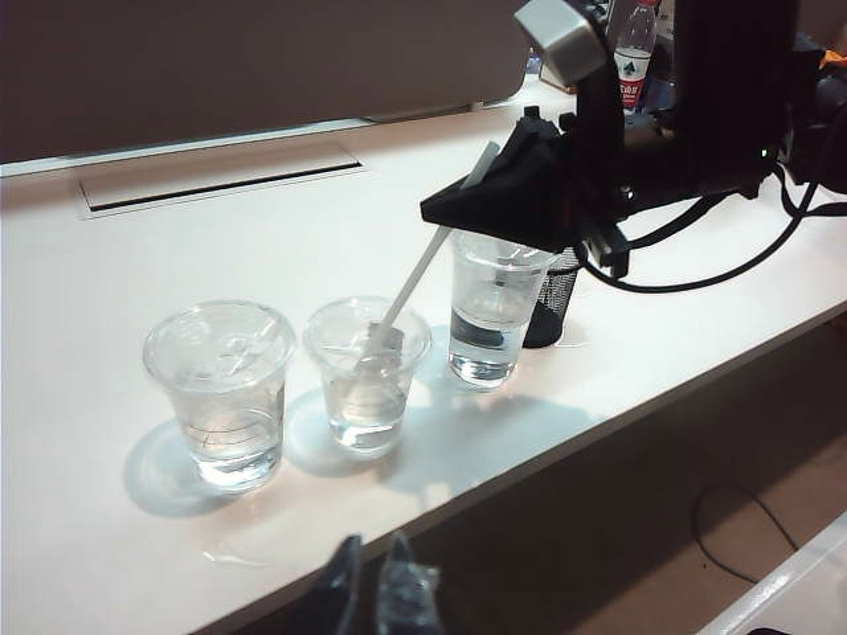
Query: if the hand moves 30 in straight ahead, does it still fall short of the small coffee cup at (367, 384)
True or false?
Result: False.
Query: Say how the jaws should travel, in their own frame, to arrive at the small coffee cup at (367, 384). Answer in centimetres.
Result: Go 4.5 cm left, 18.2 cm down and 30.5 cm forward.
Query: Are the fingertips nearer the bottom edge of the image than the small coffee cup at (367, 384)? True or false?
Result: True.
